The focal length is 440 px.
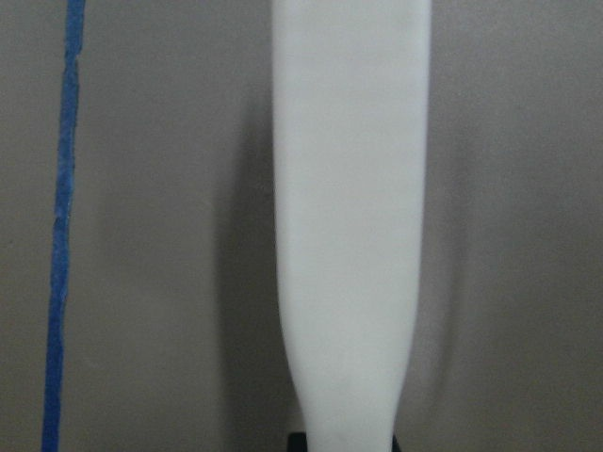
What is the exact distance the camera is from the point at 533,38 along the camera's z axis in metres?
0.219

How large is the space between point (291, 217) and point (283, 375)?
0.147 m

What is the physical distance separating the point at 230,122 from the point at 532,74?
15.6 centimetres

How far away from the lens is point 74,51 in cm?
23.0

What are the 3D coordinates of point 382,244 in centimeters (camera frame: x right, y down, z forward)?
(2.1, 0.5, 11.8)

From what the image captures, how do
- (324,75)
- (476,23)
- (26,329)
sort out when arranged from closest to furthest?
(324,75)
(476,23)
(26,329)

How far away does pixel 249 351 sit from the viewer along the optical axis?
235 millimetres

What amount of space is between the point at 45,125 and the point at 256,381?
0.585 ft

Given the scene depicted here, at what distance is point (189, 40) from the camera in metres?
0.227

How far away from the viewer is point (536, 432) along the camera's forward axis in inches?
9.11

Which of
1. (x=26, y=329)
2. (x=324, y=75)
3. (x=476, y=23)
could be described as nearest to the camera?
(x=324, y=75)

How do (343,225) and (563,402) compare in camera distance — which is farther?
(563,402)

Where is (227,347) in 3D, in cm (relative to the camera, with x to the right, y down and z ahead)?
(-4.1, 6.6, 23.6)

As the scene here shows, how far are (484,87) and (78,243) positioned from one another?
0.752ft

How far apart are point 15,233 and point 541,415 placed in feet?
0.983

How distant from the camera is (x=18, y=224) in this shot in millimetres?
237

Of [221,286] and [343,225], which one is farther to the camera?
[221,286]

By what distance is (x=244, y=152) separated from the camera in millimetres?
229

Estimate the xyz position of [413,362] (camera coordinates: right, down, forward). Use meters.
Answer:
(0.059, 0.073, 0.232)

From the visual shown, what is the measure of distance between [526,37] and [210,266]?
20.1 cm

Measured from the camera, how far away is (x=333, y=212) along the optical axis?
116 mm

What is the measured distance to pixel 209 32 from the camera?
226 millimetres
